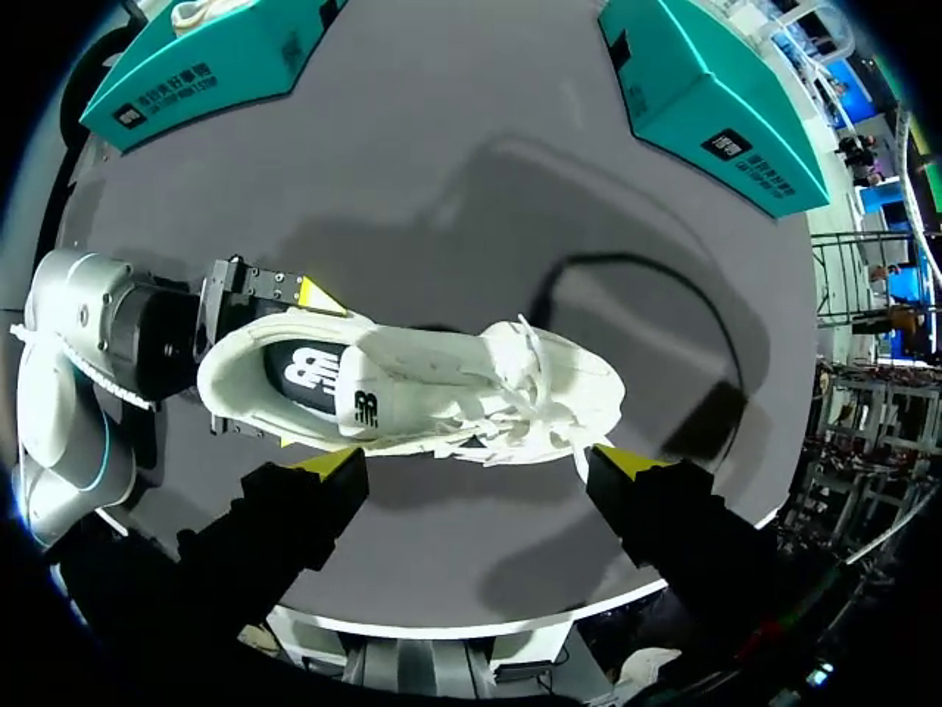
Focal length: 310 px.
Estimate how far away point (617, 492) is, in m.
0.09
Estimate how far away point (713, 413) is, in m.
0.31
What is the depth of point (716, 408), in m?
0.31
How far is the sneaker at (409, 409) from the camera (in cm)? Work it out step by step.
Real size ~ 7.0 cm
Edge pixels: (407, 455), (413, 328)
Size in the image = sqrt((413 - 407)**2 + (455 - 328)**2) = 127 px
Depth = focal length * real size / size in the image = 310 * 7.0 / 127 = 17.1 cm
